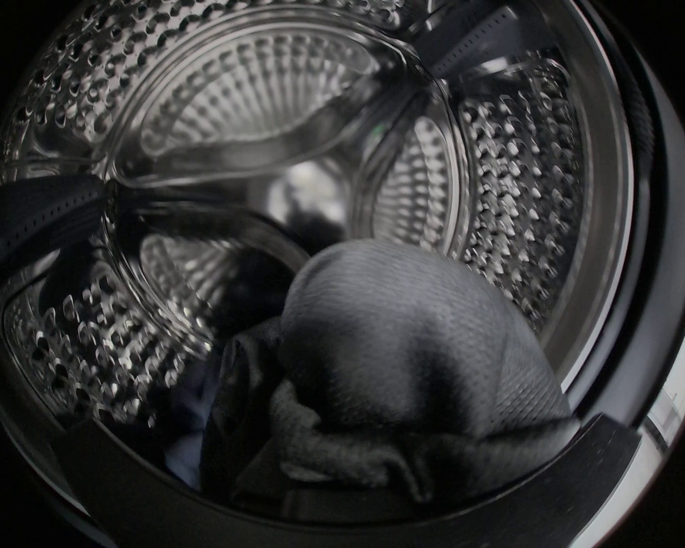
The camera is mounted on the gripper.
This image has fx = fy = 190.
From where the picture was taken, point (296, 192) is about 0.161 m away.
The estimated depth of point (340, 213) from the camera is 0.176 m.
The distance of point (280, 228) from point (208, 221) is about 0.073 m.
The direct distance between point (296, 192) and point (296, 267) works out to 0.073 m.
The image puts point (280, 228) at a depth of 0.170 m.
